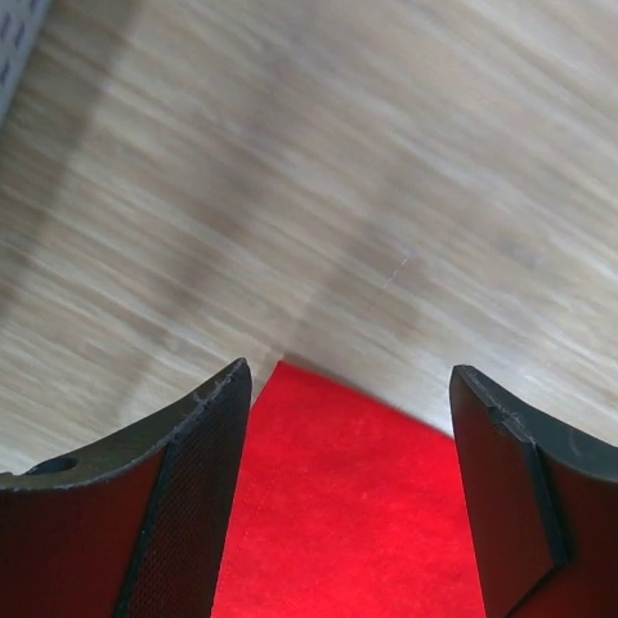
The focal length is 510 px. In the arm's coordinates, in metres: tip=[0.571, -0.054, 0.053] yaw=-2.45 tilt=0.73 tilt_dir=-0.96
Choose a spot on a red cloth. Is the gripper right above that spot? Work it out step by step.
Red cloth: at (348, 524)
Spot straight below the gripper: (348, 348)
Error right in the image ≈ 0.000 m
Error up in the image ≈ -0.071 m
Image right, in the arm's axes = (cos(yaw), sin(yaw)) = (cos(-2.45), sin(-2.45)) = (-0.770, -0.638)
Image up, in the arm's axes = (-sin(yaw), cos(yaw)) = (0.638, -0.770)
Move = error right * image right + error up * image up = 0.000 * (-0.770, -0.638) + (-0.071) * (0.638, -0.770) = (-0.045, 0.055) m
Target = tip + move = (0.571, -0.054) + (-0.045, 0.055) = (0.526, 0.001) m
Length of the move = sqrt((-0.045)^2 + 0.055^2) = 0.071 m
Lined up (within 0.02 m)? 0.071 >= 0.02, so no
